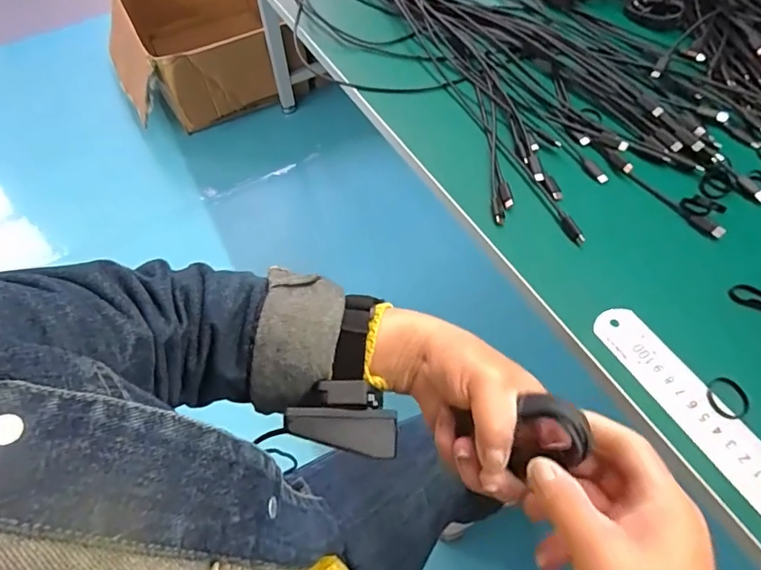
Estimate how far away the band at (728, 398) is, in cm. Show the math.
Edge pixels: (728, 377), (728, 419)
Real span: about 2.9 cm
Apparent span = 419 - 377 = 42 px
Focal length: about 490 px
Depth = focal length * real span / apparent span = 490 * 2.9 / 42 = 33.8 cm
